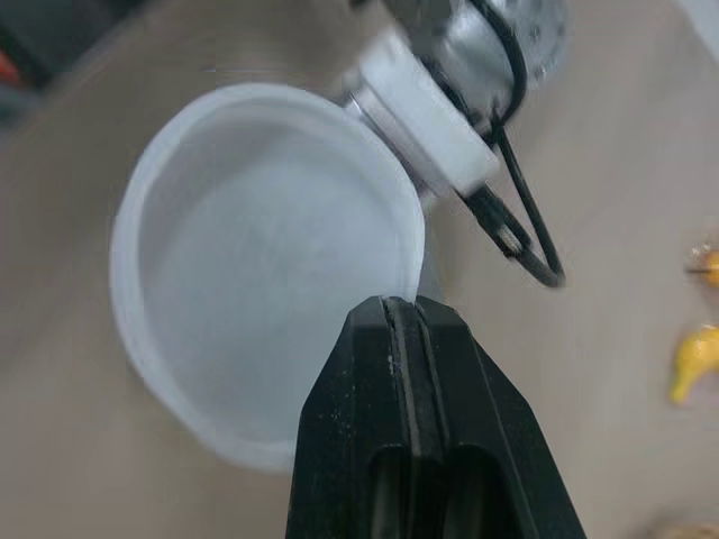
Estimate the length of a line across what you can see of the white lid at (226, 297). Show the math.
True size ≈ 7.5 cm
Opposite edges: (156, 396), (354, 119)
Size in pixels = √((354 - 156)² + (396 - 119)²) = 340 px
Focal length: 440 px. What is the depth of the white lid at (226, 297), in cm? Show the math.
Distance = focal length · true size / size in pixels = 440 · 7.5 / 340 = 9.7 cm
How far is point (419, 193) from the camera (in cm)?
12.1
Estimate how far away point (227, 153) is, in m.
0.10
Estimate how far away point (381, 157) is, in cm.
11.0
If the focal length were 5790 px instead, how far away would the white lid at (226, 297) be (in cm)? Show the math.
Distance = focal length · true size / size in pixels = 5790 · 7.5 / 340 = 127.7 cm
